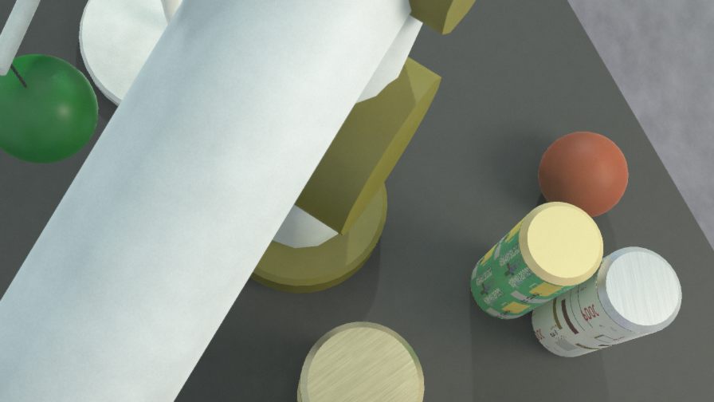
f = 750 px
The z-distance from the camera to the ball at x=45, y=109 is 0.370 m.
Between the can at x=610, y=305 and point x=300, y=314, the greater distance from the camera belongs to point x=300, y=314.
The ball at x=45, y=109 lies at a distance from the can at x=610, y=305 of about 0.331 m.
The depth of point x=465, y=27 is 0.652 m.
